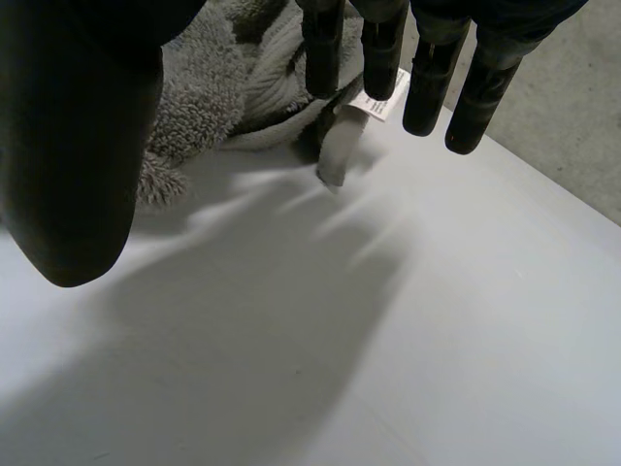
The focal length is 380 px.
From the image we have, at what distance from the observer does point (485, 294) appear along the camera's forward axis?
0.23 meters

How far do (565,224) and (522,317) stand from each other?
0.841ft

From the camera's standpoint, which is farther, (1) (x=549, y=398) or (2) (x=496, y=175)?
(2) (x=496, y=175)

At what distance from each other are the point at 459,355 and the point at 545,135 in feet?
1.59

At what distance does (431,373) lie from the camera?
17.0 centimetres

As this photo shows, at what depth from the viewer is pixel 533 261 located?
0.30 m

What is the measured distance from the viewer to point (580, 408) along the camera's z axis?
195 mm

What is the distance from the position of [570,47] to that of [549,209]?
0.23 metres

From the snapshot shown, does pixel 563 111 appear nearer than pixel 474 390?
No

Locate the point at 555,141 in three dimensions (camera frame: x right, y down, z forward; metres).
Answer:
(0.352, -0.125, 0.536)

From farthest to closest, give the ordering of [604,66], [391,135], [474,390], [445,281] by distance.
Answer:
[604,66]
[391,135]
[445,281]
[474,390]

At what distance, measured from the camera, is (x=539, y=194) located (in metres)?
0.47

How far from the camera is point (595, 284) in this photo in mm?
316

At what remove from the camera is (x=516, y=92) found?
54.0cm

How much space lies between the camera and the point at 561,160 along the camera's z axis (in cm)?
54.1

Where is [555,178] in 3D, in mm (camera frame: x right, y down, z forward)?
(361, -75, 552)

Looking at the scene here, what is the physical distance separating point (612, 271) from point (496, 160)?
19.3cm

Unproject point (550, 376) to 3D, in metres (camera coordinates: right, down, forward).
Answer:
(0.131, 0.079, 0.203)

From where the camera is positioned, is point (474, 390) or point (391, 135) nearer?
point (474, 390)

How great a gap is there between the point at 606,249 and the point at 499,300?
0.920 feet

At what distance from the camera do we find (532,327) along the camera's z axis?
0.23m

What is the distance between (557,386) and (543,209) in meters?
0.29

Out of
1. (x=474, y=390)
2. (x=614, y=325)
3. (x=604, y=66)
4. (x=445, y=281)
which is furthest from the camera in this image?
(x=604, y=66)
